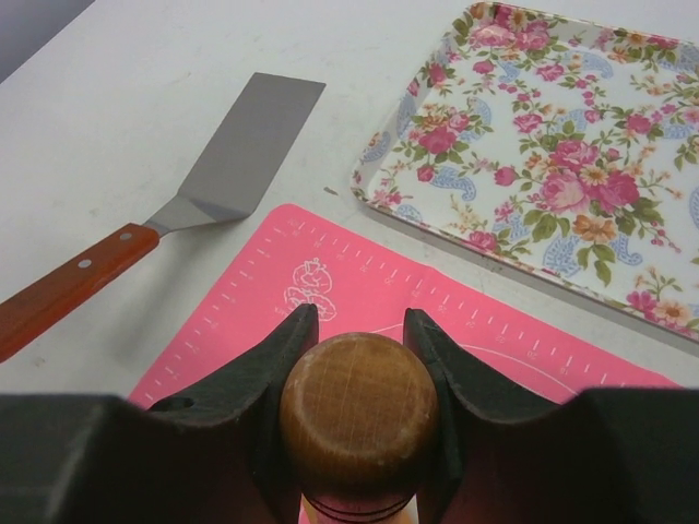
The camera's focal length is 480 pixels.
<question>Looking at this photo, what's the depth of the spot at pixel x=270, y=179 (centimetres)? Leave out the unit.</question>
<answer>36.1</answer>
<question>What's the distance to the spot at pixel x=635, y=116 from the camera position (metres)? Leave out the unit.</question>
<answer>0.315</answer>
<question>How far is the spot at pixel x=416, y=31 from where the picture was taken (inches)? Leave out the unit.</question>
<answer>15.9</answer>
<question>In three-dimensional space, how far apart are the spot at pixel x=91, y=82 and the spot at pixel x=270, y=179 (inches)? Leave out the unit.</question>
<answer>9.5</answer>
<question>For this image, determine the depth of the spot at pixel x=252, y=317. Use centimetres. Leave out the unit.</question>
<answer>31.1</answer>
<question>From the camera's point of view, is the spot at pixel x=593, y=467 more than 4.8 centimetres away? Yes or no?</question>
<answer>no</answer>
